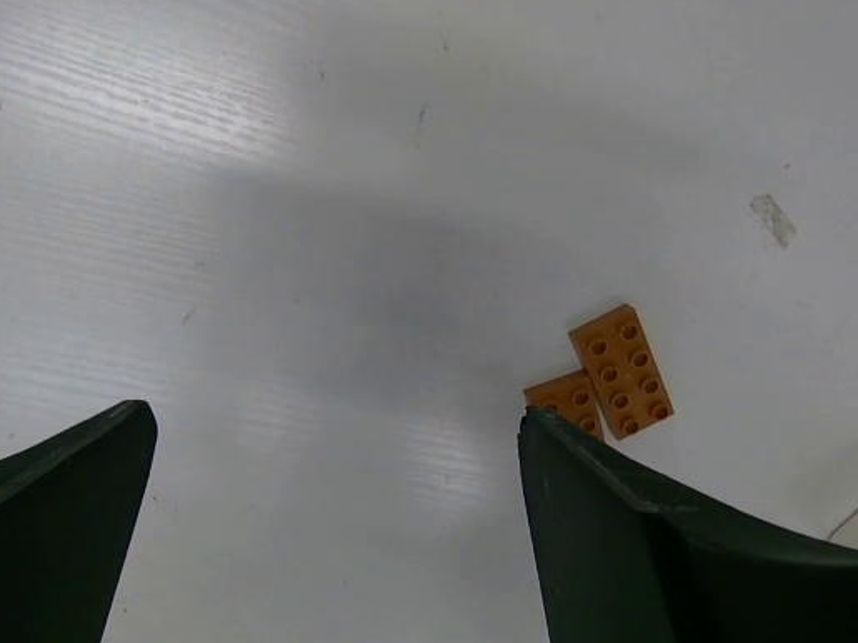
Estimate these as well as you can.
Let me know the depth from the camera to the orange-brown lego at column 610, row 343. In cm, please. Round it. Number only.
31
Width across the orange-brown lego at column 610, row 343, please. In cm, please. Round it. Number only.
3
